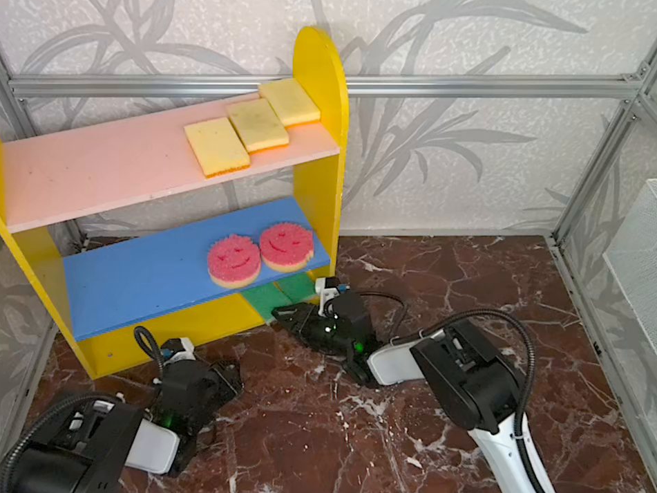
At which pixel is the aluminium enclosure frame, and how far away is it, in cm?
(603, 83), 96.9 cm
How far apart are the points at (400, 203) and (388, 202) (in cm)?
2.8
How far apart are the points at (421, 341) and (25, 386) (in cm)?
81.6
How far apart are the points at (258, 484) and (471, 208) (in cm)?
80.2
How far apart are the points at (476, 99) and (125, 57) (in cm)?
68.4
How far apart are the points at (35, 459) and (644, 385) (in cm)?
106.0
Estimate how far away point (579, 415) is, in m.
0.942
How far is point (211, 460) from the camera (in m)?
0.885
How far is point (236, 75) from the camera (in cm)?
97.0
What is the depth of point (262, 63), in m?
0.955
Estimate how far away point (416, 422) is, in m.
0.935
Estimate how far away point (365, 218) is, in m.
1.245
